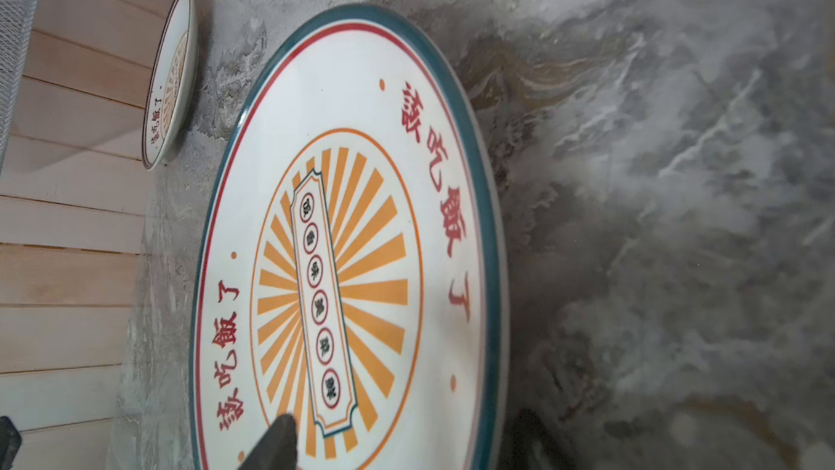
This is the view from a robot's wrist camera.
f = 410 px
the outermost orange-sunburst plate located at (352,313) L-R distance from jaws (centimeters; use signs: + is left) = 1.7
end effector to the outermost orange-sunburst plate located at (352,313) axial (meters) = 0.052
